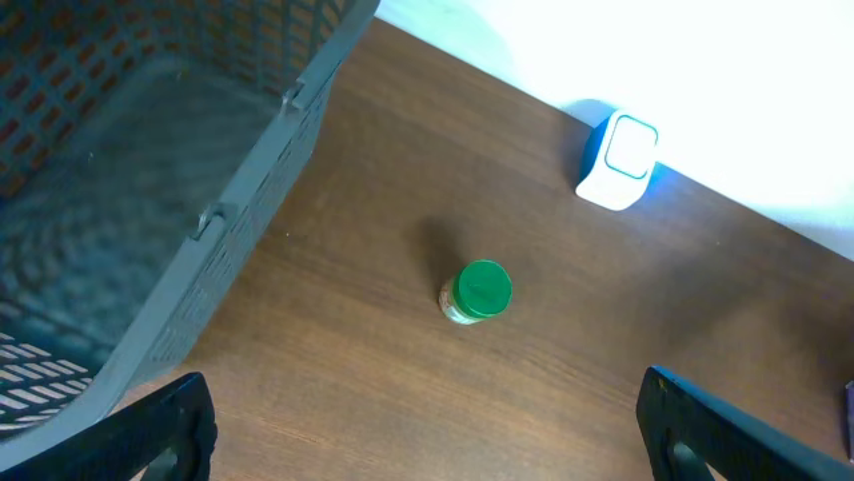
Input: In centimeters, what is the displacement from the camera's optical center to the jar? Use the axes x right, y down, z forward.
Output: (5.2, 5.9, 49.1)
